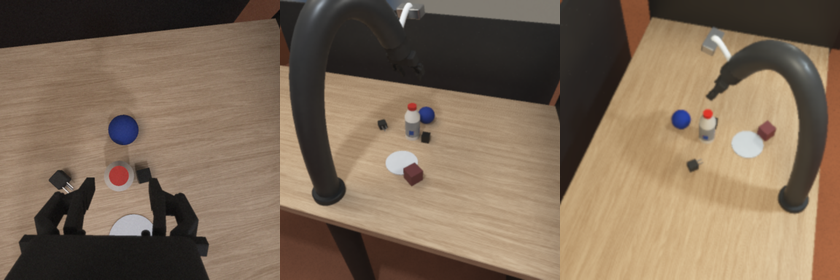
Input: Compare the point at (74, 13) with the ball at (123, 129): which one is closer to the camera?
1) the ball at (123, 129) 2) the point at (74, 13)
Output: 1
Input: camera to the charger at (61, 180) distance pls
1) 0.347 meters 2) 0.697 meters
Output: 1
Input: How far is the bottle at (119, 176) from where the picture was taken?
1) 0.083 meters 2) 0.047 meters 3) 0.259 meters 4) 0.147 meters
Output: 3
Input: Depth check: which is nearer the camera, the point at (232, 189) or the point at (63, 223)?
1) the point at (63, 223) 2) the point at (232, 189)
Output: 1
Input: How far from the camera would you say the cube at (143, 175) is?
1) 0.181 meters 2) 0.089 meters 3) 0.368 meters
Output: 3
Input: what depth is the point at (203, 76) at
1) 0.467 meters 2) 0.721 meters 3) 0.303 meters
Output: 1
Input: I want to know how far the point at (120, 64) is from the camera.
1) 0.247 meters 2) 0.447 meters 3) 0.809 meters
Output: 2
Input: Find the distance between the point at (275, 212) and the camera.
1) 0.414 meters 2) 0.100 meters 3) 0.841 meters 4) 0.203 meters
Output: 1
